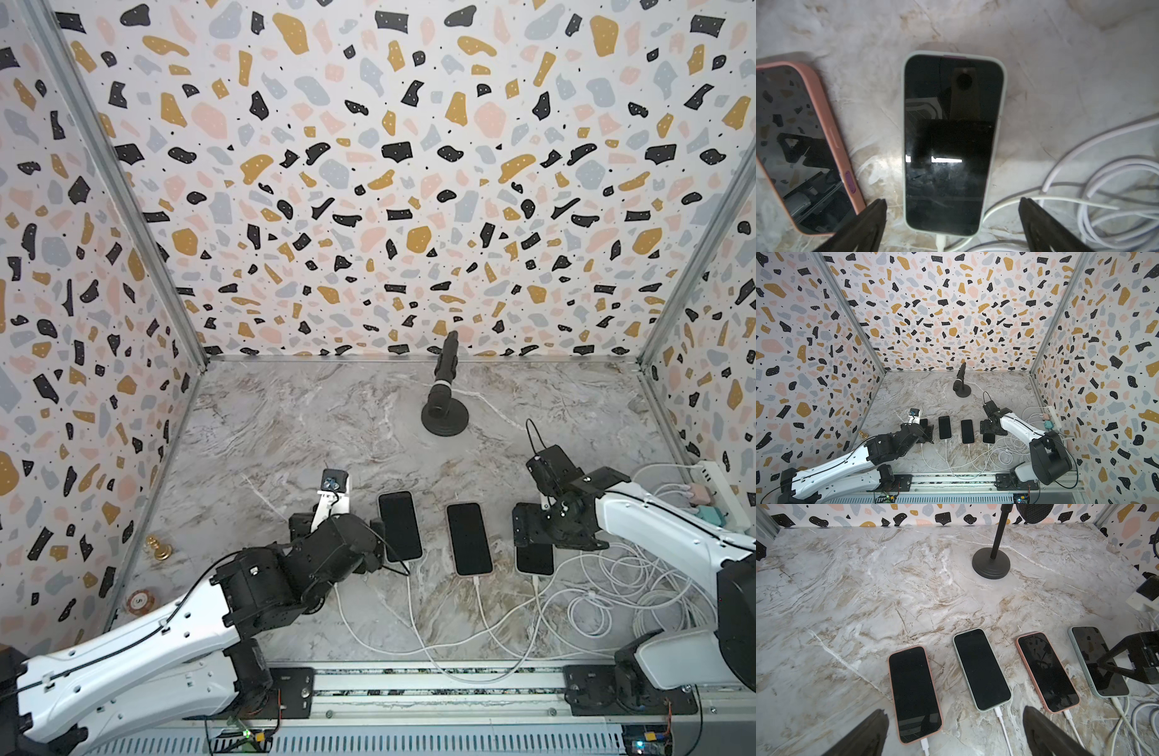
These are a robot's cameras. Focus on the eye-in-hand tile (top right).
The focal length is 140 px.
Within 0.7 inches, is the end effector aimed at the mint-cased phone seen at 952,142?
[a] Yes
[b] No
b
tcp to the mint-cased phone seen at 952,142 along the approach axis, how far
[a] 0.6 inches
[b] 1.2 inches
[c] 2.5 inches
b
